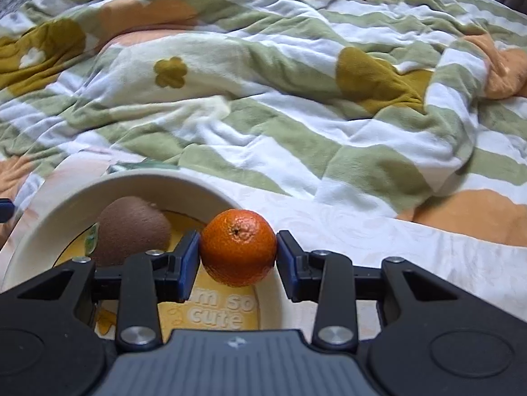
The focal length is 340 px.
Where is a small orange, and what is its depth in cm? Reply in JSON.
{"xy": [238, 246], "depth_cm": 12.5}
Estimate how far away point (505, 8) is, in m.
0.706
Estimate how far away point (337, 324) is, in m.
0.061
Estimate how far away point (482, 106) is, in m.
0.510
